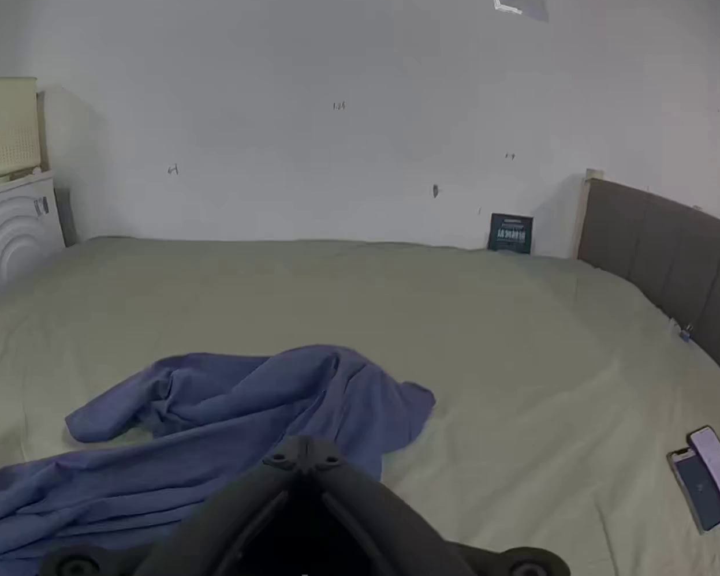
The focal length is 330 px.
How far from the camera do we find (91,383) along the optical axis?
14.19 inches

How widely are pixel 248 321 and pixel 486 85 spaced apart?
1.080m

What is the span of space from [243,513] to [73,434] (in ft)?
1.299

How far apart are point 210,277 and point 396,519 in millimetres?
798

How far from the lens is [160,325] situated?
52.9cm

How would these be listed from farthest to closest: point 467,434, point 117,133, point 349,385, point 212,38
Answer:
point 117,133
point 212,38
point 467,434
point 349,385

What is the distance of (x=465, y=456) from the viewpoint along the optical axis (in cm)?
33.6

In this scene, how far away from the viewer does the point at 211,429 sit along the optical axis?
28.6 centimetres

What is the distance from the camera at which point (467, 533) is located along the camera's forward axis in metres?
0.249

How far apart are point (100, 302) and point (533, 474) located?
0.864 metres

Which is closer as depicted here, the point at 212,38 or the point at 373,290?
the point at 373,290

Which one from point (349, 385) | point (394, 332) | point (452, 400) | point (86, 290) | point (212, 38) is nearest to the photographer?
point (349, 385)

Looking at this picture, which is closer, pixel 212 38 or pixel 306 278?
pixel 306 278

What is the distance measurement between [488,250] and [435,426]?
0.909 metres

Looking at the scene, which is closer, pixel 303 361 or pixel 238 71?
pixel 303 361

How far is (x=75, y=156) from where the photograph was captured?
1.013m

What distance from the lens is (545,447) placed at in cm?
34.2

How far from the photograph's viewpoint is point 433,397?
413 millimetres

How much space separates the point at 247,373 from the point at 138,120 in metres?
1.216

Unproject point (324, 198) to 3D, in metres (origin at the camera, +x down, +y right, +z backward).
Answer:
(-0.316, -0.119, -1.122)

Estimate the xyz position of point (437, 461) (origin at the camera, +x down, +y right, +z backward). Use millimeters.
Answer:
(191, 92, -330)

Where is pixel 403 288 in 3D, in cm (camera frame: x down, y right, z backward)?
(0.0, 10.0, -75.6)

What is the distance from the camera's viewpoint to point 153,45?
2.820ft
